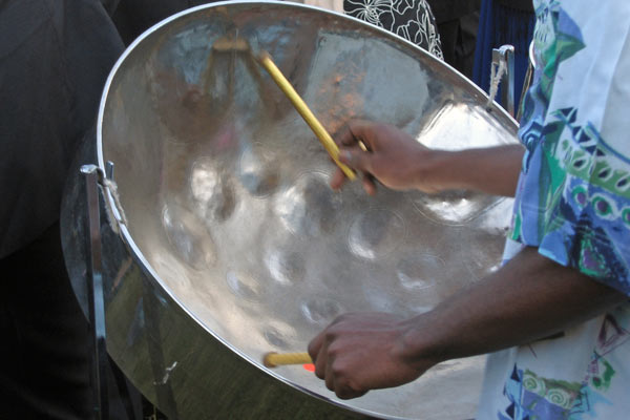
sensor-to-yellow drumstick at pixel [305, 112] distance	1.4 m
the yellow drumstick at pixel [305, 112] longest dimension	0.2 m
